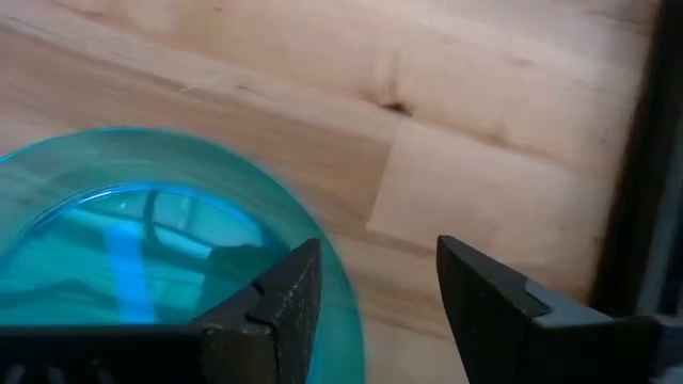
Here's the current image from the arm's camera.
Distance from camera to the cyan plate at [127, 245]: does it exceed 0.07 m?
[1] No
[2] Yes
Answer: 2
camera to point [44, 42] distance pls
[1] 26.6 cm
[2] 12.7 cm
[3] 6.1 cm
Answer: 2
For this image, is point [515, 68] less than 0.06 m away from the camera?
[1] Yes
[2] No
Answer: 2
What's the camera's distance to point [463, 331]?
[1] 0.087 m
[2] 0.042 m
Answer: 1
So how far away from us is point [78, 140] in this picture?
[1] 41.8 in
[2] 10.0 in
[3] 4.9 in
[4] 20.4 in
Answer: 3
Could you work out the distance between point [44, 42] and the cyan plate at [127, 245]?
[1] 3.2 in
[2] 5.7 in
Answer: 1
